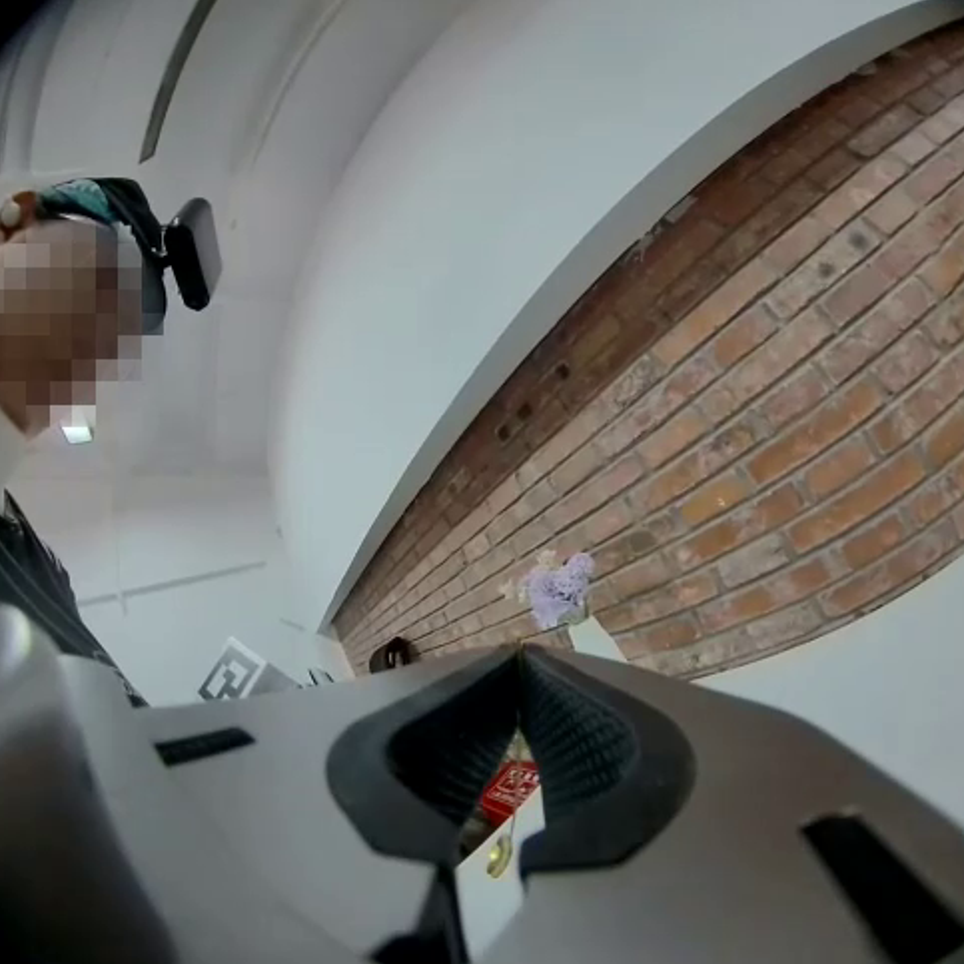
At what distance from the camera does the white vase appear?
~46.2 centimetres.
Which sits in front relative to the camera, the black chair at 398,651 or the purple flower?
The purple flower.
